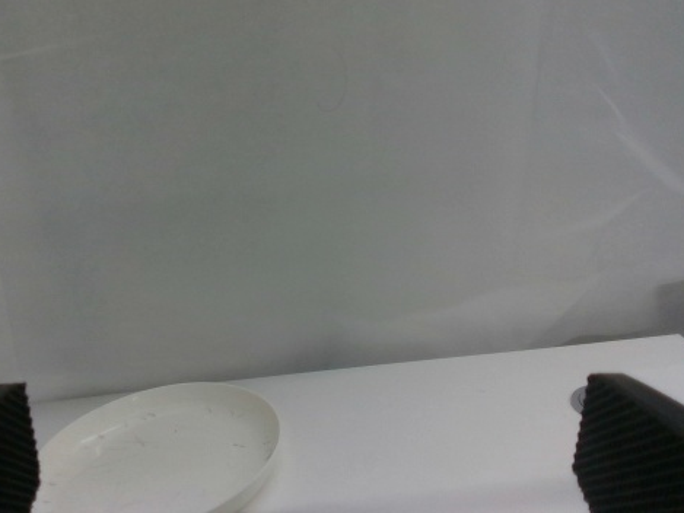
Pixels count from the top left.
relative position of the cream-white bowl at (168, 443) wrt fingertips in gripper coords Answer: Left by 9.6 centimeters, down by 24.4 centimeters, forward by 33.0 centimeters
